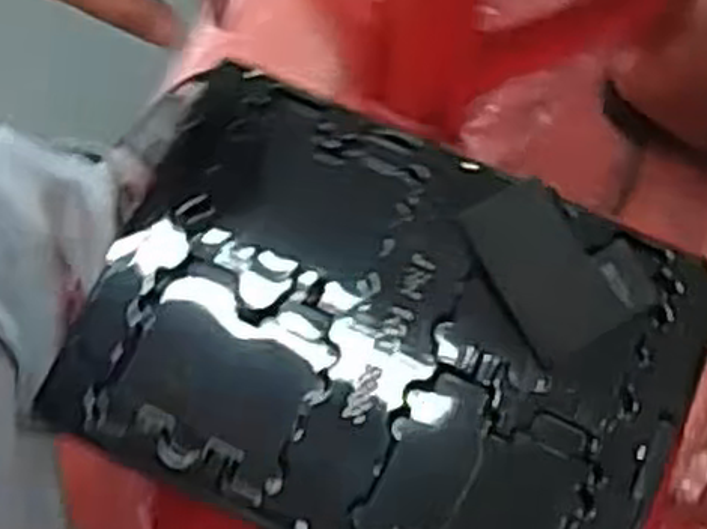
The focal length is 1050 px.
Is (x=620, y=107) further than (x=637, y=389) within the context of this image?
Yes

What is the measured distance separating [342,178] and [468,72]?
0.62m

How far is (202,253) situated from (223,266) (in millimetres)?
13

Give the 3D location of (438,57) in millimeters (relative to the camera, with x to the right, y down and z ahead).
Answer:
(90, -219, 1134)

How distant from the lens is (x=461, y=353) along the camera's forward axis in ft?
1.76

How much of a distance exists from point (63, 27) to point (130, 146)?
136 millimetres

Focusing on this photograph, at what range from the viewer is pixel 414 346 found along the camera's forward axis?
53.8cm

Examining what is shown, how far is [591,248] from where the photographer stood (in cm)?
54.4

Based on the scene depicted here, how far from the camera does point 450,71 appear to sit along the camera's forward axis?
1.15m

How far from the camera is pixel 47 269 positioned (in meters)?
0.66

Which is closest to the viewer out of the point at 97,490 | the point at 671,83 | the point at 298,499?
the point at 298,499

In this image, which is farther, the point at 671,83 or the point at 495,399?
the point at 671,83

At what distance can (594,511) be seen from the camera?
20.26 inches

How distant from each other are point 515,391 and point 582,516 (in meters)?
0.07

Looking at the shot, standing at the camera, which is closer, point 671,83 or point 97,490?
point 97,490

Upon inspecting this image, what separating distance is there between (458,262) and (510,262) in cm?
2.7

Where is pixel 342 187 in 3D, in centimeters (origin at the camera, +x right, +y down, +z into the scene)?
(-0.6, -4.1, 56.1)

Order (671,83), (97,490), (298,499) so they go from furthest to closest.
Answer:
(671,83) → (97,490) → (298,499)

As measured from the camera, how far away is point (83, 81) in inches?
43.26

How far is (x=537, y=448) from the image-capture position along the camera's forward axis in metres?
0.53

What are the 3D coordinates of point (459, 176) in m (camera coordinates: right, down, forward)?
(0.055, -0.046, 0.552)

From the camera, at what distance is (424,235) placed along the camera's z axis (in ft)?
1.80

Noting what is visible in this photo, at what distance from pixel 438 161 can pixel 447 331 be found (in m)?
0.09
